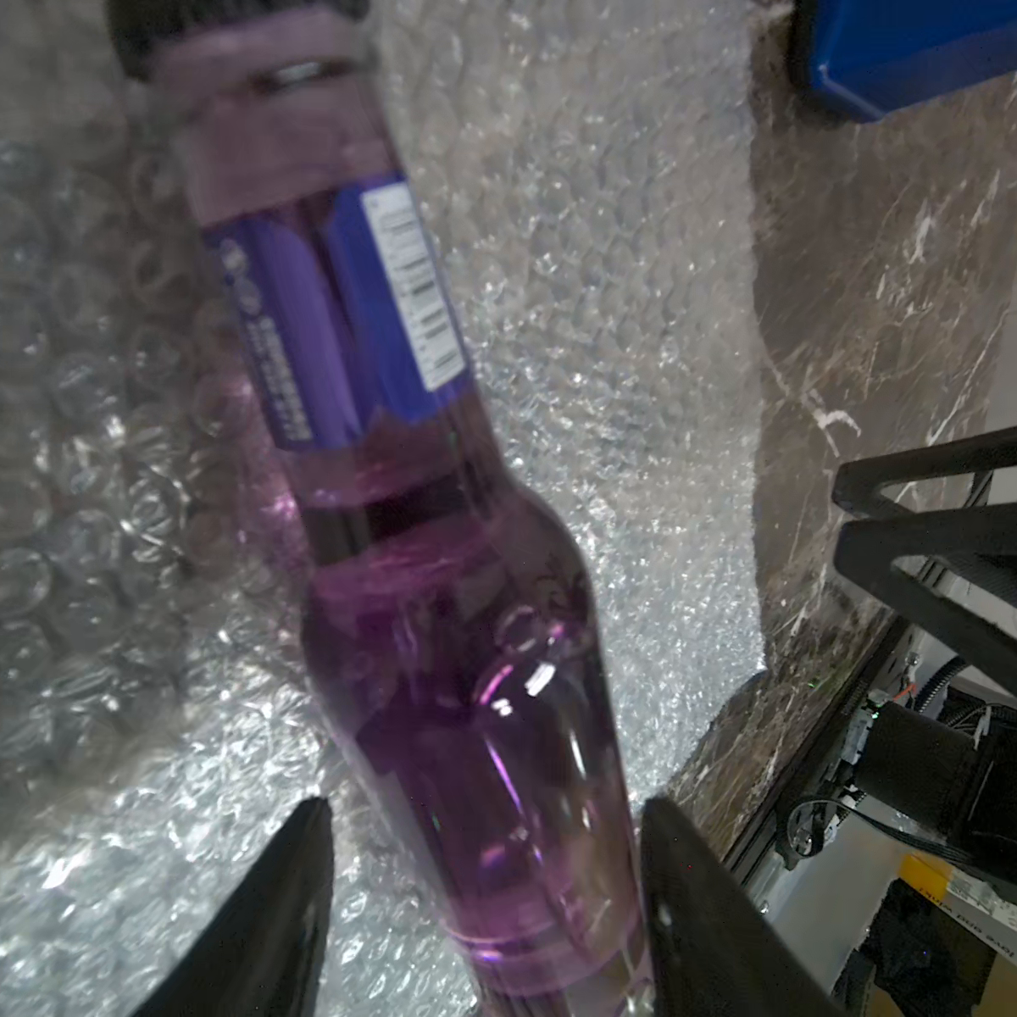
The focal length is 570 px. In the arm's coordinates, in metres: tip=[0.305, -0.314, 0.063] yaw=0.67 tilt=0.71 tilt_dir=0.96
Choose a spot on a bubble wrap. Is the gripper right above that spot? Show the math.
Bubble wrap: at (2, 739)
Going straight down, the gripper lands at: (484, 829)
Gap right in the picture ≈ -0.059 m
Gap up in the picture ≈ 0.017 m
Picture right, in the arm's axes = (cos(yaw), sin(yaw)) = (cos(0.67), sin(0.67)) = (0.784, 0.621)
Picture up, in the arm's axes = (-sin(yaw), cos(yaw)) = (-0.621, 0.784)
Move = gap right × picture right + gap up × picture up = -0.059 × (0.784, 0.621) + 0.017 × (-0.621, 0.784) = (-0.057, -0.023) m
New position = tip + move = (0.305, -0.314) + (-0.057, -0.023) = (0.248, -0.337) m
Length of the move = √((-0.057)² + (-0.023)²) = 0.061 m
Lined up (within 0.02 m)? 0.061 ≥ 0.02, so no
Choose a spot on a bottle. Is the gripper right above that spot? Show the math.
Bottle: at (364, 421)
Going straight down, the gripper lands at: (484, 829)
Gap right in the picture ≈ -0.015 m
Gap up in the picture ≈ 0.065 m
Picture right, in the arm's axes = (cos(yaw), sin(yaw)) = (cos(0.67), sin(0.67)) = (0.784, 0.621)
Picture up, in the arm's axes = (-sin(yaw), cos(yaw)) = (-0.621, 0.784)
Move = gap right × picture right + gap up × picture up = -0.015 × (0.784, 0.621) + 0.065 × (-0.621, 0.784) = (-0.052, 0.042) m
New position = tip + move = (0.305, -0.314) + (-0.052, 0.042) = (0.253, -0.272) m
Length of the move = √((-0.052)² + 0.042²) = 0.067 m
Lined up (within 0.02 m)? 0.067 ≥ 0.02, so no
